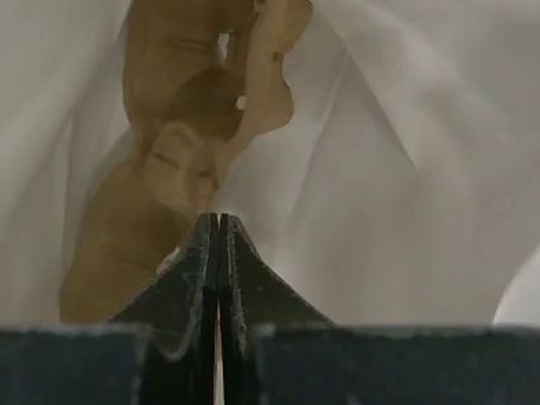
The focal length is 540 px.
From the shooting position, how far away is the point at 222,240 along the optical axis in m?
0.125

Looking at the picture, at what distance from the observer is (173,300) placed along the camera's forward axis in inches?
3.55

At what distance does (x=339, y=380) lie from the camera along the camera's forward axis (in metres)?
0.034

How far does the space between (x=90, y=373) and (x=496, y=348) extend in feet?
0.082

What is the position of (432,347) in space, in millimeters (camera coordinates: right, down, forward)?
(10, 9, 35)

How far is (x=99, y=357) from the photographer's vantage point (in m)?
0.033

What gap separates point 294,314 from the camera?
3.38 inches

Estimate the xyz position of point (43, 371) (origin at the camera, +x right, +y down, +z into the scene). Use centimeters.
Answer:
(-1.4, 1.0, 3.2)

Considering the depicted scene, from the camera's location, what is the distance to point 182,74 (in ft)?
0.834

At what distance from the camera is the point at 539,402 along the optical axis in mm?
34

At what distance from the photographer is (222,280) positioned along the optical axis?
0.102 m

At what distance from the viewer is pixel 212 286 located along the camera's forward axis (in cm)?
9.9

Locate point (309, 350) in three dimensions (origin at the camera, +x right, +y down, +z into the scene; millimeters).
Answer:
(2, 9, 34)

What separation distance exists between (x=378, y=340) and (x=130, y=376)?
0.051 feet
